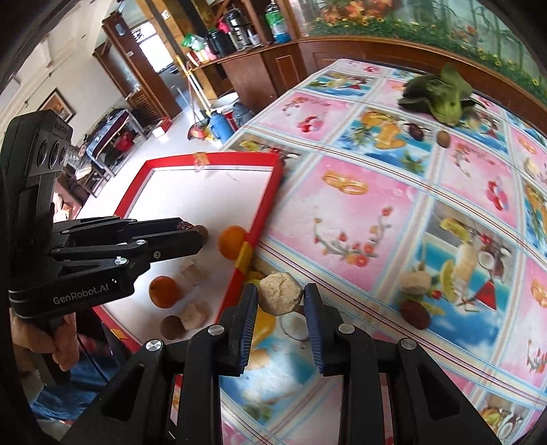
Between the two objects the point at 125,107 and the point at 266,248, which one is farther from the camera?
the point at 125,107

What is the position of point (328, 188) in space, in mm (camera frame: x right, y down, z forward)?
(55, -52, 224)

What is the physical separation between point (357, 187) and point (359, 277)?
0.327 ft

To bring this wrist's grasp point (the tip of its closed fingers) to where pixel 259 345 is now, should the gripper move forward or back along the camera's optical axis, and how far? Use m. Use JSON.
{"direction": "forward", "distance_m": 0.036}

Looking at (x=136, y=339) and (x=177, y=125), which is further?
(x=177, y=125)

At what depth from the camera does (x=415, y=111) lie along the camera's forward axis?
0.251m

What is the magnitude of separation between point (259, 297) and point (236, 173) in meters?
0.193

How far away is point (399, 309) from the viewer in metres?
0.146

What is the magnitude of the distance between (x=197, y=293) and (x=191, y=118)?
3.114 meters

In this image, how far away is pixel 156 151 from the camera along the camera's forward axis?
7.689 ft

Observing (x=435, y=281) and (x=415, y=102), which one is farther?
(x=415, y=102)

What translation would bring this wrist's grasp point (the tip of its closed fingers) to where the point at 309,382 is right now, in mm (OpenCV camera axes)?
(23, 82, 9)

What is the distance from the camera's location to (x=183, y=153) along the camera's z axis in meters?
1.988

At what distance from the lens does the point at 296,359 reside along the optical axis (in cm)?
15.1

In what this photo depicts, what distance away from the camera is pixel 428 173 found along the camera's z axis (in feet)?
0.634

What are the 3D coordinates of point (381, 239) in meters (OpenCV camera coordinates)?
(0.095, 0.003, 0.180)

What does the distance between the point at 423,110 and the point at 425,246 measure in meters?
0.252

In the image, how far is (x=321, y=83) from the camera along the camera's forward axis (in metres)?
0.354

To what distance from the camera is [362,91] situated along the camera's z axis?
0.312 metres

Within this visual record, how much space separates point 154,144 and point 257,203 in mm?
3225

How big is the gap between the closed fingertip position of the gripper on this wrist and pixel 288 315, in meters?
0.054

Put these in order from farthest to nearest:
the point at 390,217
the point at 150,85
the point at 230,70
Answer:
the point at 150,85
the point at 230,70
the point at 390,217

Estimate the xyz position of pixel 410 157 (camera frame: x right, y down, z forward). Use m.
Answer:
(0.163, -0.097, 0.211)

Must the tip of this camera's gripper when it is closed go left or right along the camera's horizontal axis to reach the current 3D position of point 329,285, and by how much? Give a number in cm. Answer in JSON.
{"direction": "right", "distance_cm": 4.3}

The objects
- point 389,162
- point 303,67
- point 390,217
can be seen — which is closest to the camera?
point 390,217

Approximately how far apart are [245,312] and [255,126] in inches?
12.30

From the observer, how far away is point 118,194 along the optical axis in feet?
7.063
